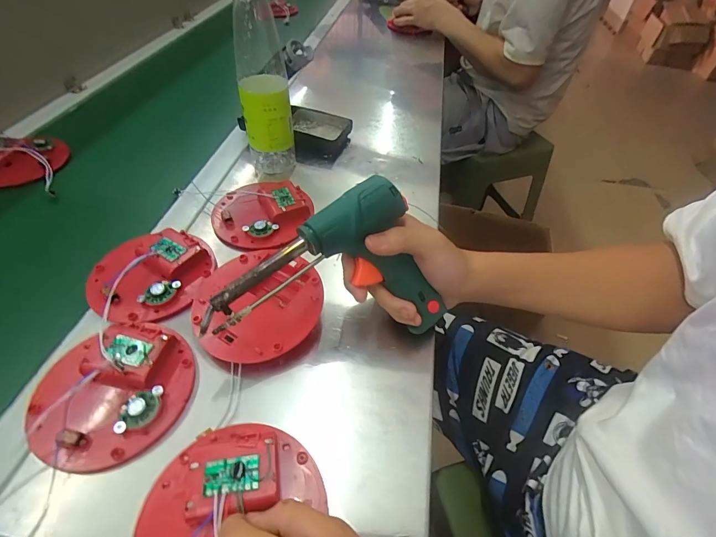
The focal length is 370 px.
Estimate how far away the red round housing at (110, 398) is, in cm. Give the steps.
Endpoints: (36, 457), (184, 338)
Real span ≈ 15.7 cm
Span in pixels = √((184 - 36)² + (457 - 338)²) = 190 px
Distance = focal length × real span / span in pixels = 370 × 15.7 / 190 = 30.6 cm
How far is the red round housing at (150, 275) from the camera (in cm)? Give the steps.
Endpoints: (86, 300), (215, 257)
Real span ≈ 14.3 cm
Span in pixels = √((215 - 86)² + (300 - 257)²) = 136 px
Distance = focal length × real span / span in pixels = 370 × 14.3 / 136 = 38.9 cm
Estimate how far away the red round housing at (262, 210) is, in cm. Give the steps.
Endpoints: (210, 219), (314, 211)
Real span ≈ 12.8 cm
Span in pixels = √((314 - 210)² + (219 - 211)²) = 104 px
Distance = focal length × real span / span in pixels = 370 × 12.8 / 104 = 45.5 cm
